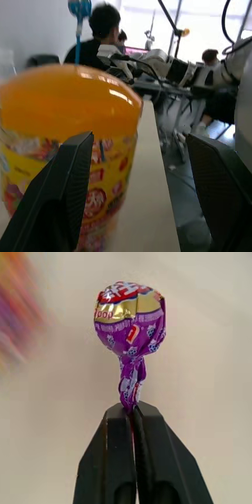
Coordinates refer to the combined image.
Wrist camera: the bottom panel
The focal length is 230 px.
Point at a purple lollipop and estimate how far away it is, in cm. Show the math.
Pixel: (130, 312)
Opposite edges: (129, 282), (129, 412)
Span in pixels = 412 - 282 = 130 px
Real span ≈ 5.0 cm
Distance = focal length * real span / span in pixels = 230 * 5.0 / 130 = 8.8 cm
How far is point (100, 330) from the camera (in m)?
0.086
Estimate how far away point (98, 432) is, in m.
0.075
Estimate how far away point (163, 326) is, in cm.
8.6
